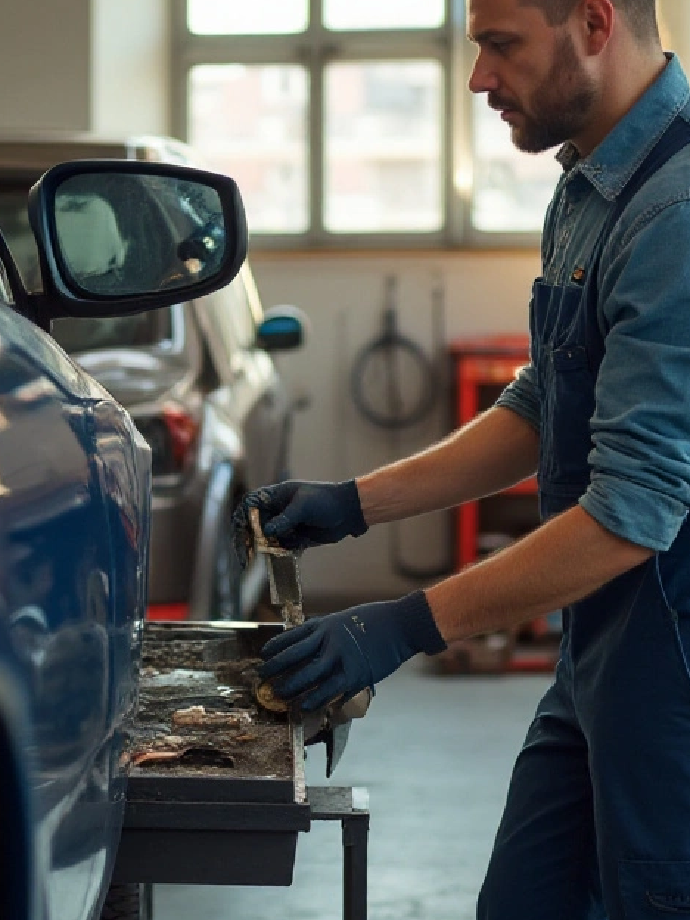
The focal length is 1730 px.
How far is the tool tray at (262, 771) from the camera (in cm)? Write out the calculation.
Edge pixels: (211, 622), (211, 884)
Actual size ≈ 27.7 cm
Apparent size = 884 - 622 = 262 px
Depth = focal length * actual size / apparent size = 1730 * 27.7 / 262 = 182.9 cm
